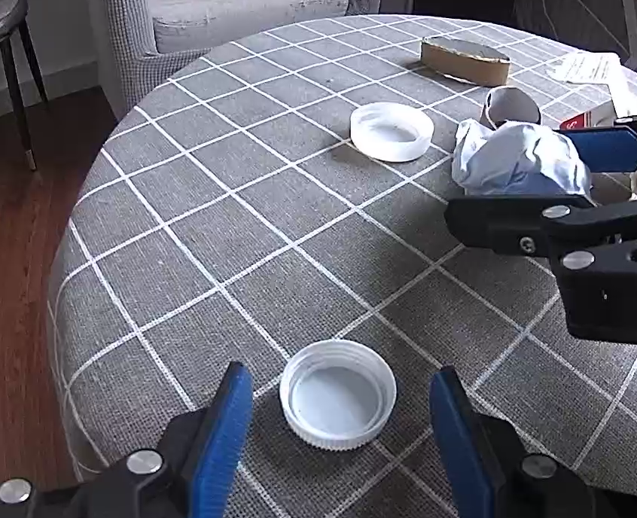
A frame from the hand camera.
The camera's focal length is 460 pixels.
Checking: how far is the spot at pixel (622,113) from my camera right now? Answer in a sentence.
In camera coordinates, the spot at pixel (622,113) has a depth of 6.5 inches.
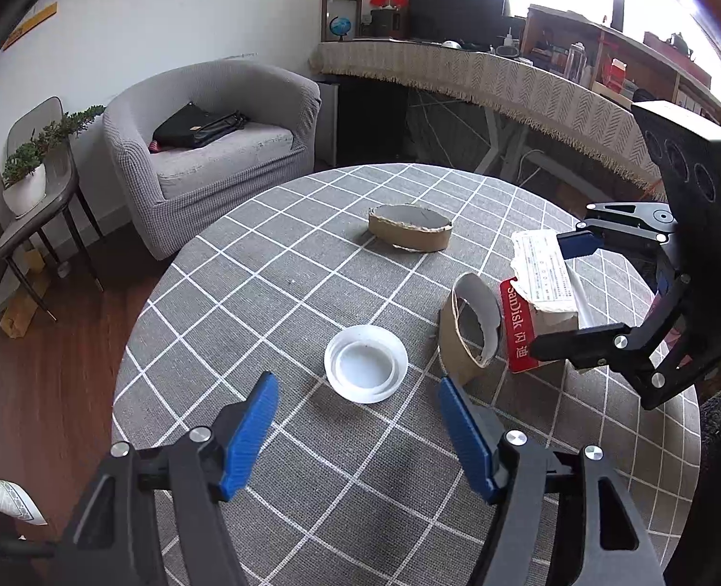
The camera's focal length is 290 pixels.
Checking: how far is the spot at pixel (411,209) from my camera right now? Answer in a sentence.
In camera coordinates, the spot at pixel (411,209) has a depth of 8.4 inches.
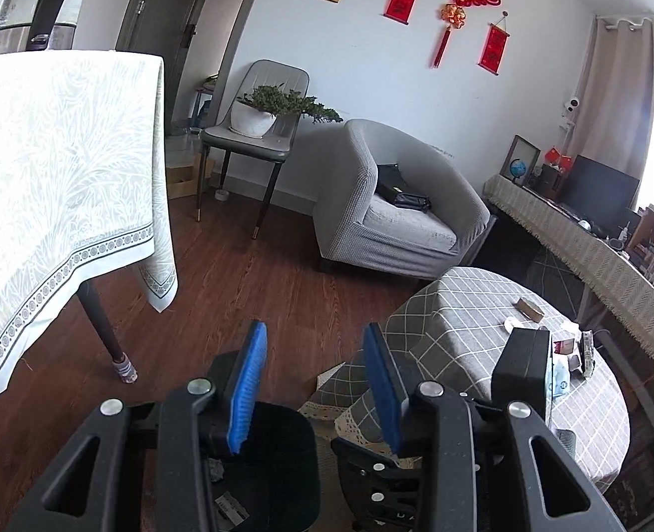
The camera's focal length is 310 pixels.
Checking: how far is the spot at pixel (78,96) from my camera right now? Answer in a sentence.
In camera coordinates, the spot at pixel (78,96) has a depth of 7.3 inches.
